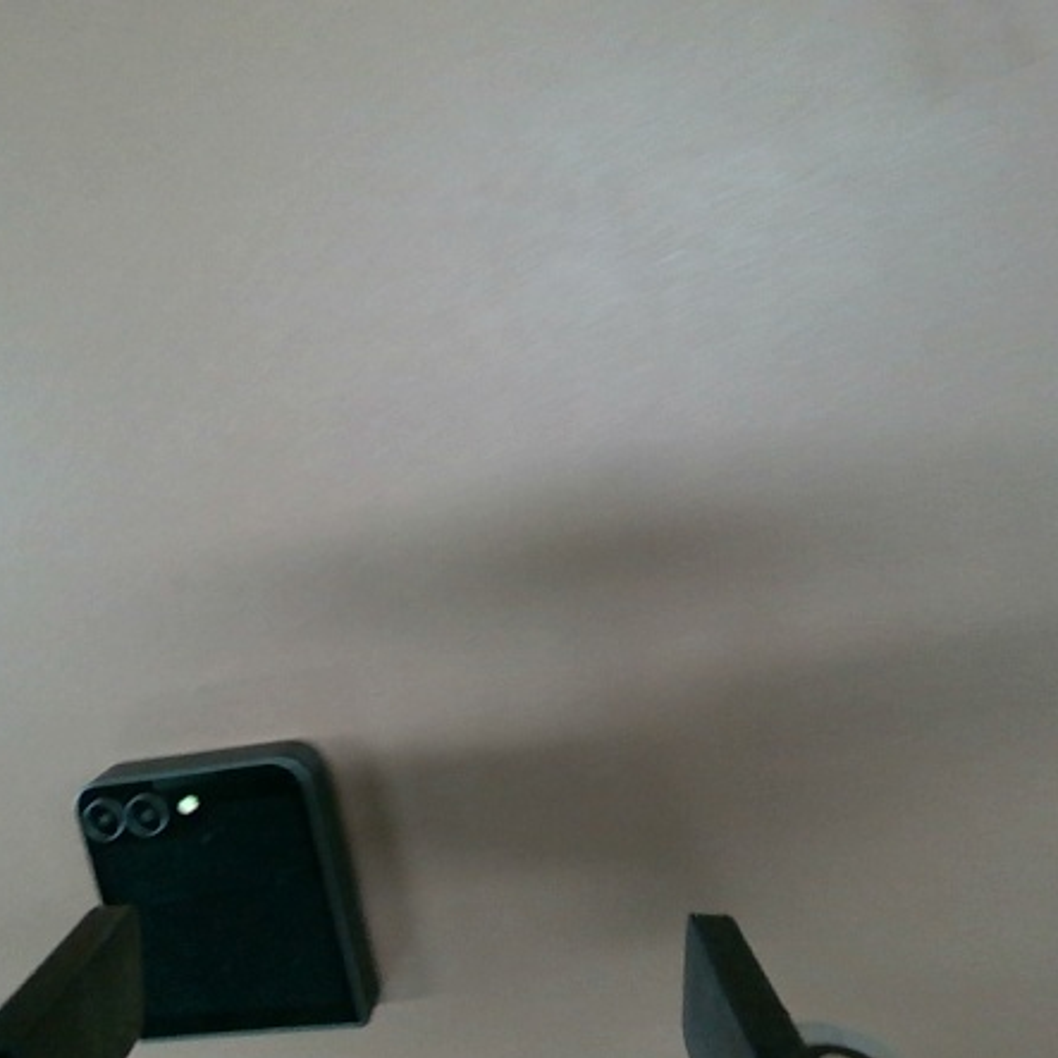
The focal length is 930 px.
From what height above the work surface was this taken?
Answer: It's 9.3 inches up.
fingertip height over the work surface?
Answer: The drop is 3.6 inches.
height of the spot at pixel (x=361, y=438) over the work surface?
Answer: Its height is 0.0 inches.
